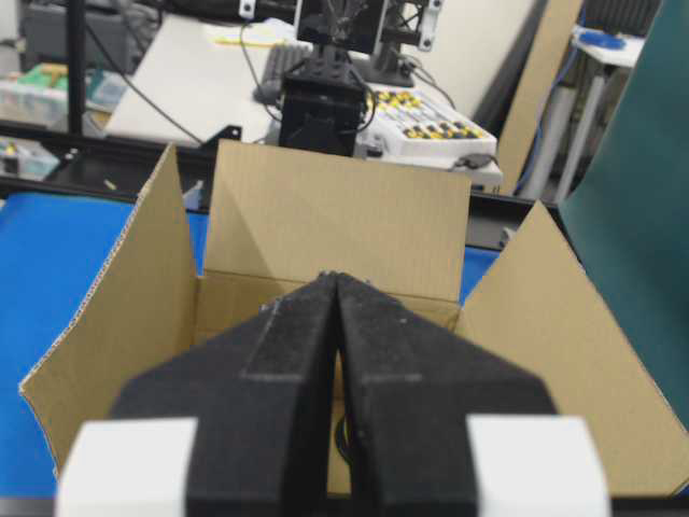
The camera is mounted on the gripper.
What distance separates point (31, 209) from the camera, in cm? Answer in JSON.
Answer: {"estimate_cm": 70.6}
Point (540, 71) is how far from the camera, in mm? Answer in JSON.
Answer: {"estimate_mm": 3017}
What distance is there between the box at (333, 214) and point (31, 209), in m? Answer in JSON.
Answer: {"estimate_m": 0.380}
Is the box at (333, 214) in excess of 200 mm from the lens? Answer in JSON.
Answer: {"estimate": true}
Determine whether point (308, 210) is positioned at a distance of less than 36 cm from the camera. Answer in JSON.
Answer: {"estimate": false}
